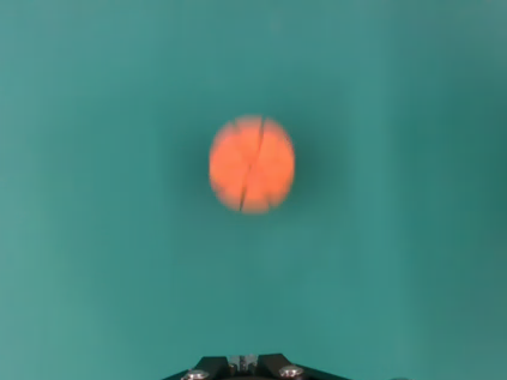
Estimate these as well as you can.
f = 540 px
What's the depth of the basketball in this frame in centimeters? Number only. 36.7
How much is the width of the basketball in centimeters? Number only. 5.8
